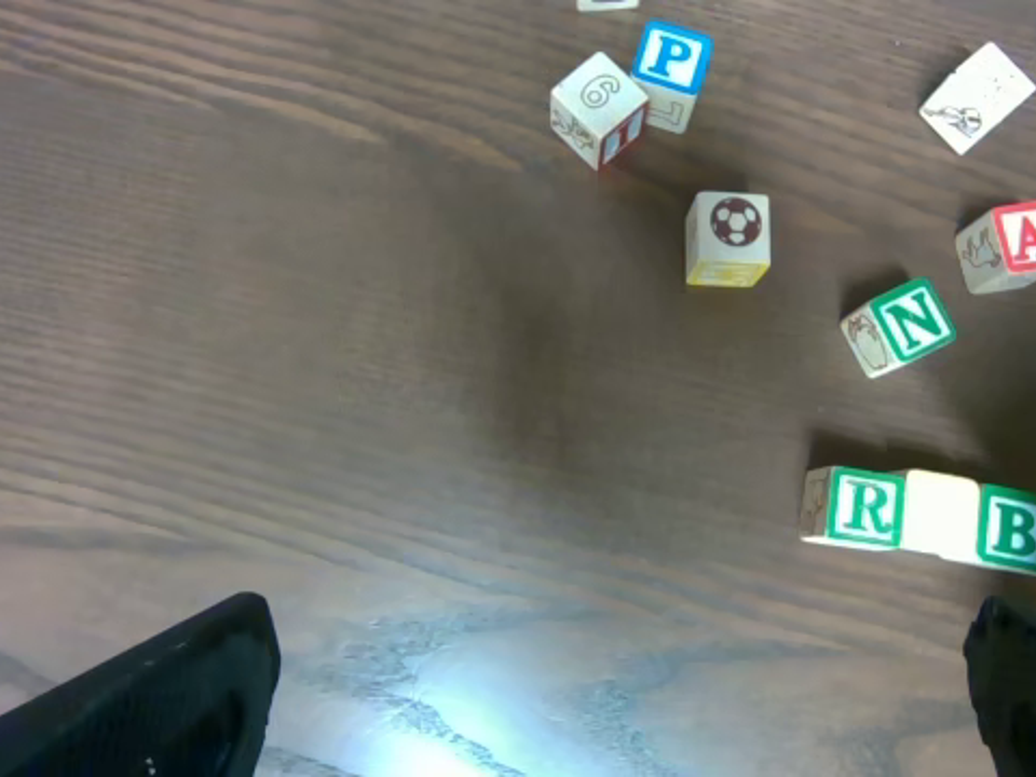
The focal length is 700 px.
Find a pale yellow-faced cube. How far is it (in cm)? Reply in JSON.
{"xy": [728, 216], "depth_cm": 28.3}
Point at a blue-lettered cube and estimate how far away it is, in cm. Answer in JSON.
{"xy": [676, 50], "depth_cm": 29.6}
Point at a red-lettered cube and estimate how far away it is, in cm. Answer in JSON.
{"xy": [1011, 247], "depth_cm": 29.3}
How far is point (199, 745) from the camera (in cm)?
8.4
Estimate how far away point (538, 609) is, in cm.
27.8
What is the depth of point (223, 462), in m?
0.278
